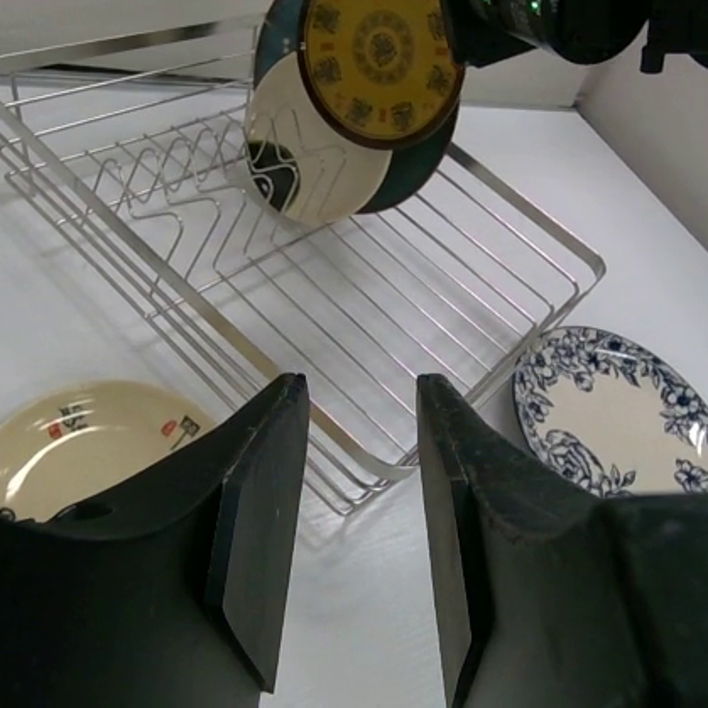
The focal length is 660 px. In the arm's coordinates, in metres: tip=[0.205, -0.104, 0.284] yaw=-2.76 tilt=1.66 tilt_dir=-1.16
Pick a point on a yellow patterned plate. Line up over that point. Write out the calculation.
Yellow patterned plate: pixel (382, 78)
Going straight down, the gripper lands at: (192, 702)
Error right in the picture ≈ 0.049 m
Error up in the picture ≈ 0.401 m
Picture right, in the arm's axes = (cos(yaw), sin(yaw)) = (cos(-2.76), sin(-2.76)) = (-0.928, -0.372)
Picture up, in the arm's axes = (-sin(yaw), cos(yaw)) = (0.372, -0.928)
Move = error right × picture right + error up × picture up = 0.049 × (-0.928, -0.372) + 0.401 × (0.372, -0.928) = (0.104, -0.390) m
New position = tip + move = (0.205, -0.104) + (0.104, -0.390) = (0.309, -0.494) m
Distance to move = √(0.104² + (-0.390)²) = 0.404 m
Lined up already (within 0.02 m)? 0.404 ≥ 0.02, so no
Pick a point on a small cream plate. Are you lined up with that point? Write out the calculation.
Small cream plate: pixel (340, 174)
Going straight down, the gripper lands at: (192, 702)
Error right in the picture ≈ 0.041 m
Error up in the picture ≈ 0.391 m
Picture right, in the arm's axes = (cos(yaw), sin(yaw)) = (cos(-2.76), sin(-2.76)) = (-0.928, -0.372)
Picture up, in the arm's axes = (-sin(yaw), cos(yaw)) = (0.372, -0.928)
Move = error right × picture right + error up × picture up = 0.041 × (-0.928, -0.372) + 0.391 × (0.372, -0.928) = (0.107, -0.378) m
New position = tip + move = (0.205, -0.104) + (0.107, -0.378) = (0.312, -0.482) m
Distance to move = √(0.107² + (-0.378)²) = 0.393 m
Lined up (within 0.02 m)? 0.393 ≥ 0.02, so no
